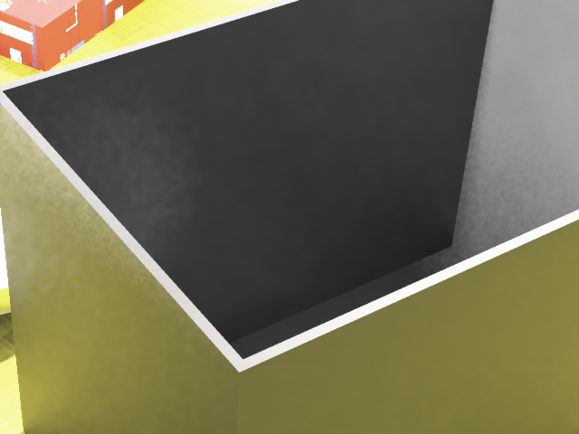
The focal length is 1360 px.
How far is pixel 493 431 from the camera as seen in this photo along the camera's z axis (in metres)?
0.603

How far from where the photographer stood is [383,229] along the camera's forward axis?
0.810 metres

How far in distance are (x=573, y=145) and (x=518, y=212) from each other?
2.84 inches

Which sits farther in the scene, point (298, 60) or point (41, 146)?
point (298, 60)

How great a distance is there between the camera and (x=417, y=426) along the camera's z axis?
1.839 ft

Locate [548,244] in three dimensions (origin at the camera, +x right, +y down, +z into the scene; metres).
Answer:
(0.103, 0.011, 0.540)

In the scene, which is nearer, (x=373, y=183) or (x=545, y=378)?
(x=545, y=378)

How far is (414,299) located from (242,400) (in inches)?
3.03

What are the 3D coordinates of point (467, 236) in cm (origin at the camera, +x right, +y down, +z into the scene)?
(11.0, 1.2, 84.6)

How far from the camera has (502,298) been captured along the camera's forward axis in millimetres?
543

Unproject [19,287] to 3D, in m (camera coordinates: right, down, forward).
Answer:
(-0.129, 0.034, 0.649)

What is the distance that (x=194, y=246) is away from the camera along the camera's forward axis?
2.363 ft

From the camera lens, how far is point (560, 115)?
73.6cm

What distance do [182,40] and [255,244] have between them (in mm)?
154

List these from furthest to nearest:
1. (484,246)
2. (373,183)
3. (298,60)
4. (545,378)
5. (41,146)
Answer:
1. (484,246)
2. (373,183)
3. (298,60)
4. (545,378)
5. (41,146)

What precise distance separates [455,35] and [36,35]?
1.173 ft

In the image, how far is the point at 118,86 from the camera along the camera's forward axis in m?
0.627

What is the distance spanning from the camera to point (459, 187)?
0.832 metres

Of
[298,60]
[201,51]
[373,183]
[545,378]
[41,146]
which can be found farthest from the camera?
[373,183]

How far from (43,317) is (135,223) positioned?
0.077 meters

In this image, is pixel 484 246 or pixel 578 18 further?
pixel 484 246

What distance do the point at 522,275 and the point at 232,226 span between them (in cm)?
22.5

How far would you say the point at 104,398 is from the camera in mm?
598
